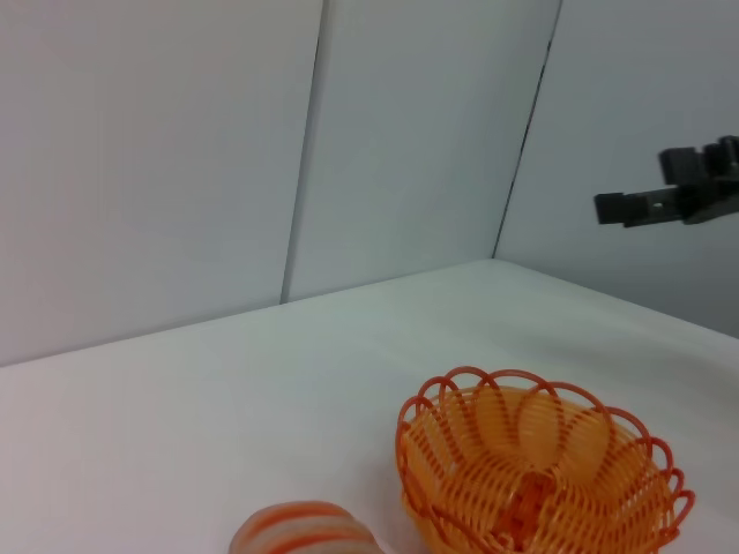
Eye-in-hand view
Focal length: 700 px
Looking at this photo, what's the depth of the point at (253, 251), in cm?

55.4 cm

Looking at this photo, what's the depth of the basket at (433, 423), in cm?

36.2 cm

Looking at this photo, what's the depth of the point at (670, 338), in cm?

72.2 cm

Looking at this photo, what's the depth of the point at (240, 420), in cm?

40.6 cm

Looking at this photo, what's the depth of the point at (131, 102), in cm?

42.7 cm

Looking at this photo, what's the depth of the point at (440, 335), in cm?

60.3 cm

